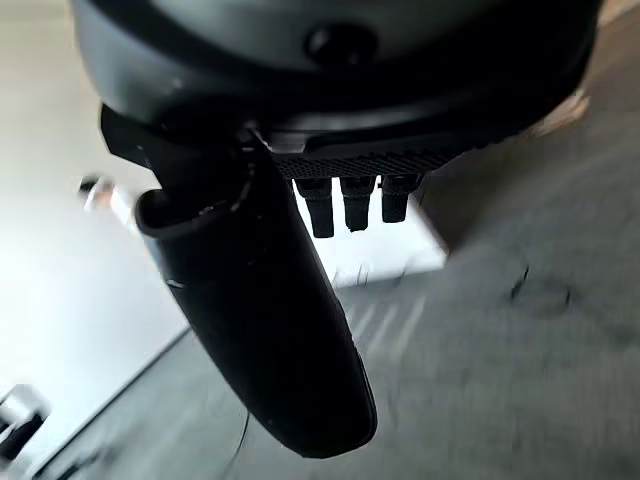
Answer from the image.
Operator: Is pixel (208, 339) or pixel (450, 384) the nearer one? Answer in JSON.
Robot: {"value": "pixel (208, 339)"}
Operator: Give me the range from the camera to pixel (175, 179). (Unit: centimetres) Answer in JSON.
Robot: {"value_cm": 5.7}
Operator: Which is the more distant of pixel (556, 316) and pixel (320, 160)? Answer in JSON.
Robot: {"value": "pixel (556, 316)"}
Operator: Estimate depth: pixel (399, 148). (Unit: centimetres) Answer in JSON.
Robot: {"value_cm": 6.3}
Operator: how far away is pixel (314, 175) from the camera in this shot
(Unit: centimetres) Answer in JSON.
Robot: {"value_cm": 7.7}
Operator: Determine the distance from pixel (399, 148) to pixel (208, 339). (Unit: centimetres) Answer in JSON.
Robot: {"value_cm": 5.7}
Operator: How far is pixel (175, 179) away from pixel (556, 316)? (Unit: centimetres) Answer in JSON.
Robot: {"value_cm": 86.1}
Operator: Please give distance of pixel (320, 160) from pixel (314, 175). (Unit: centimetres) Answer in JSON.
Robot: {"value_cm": 1.0}
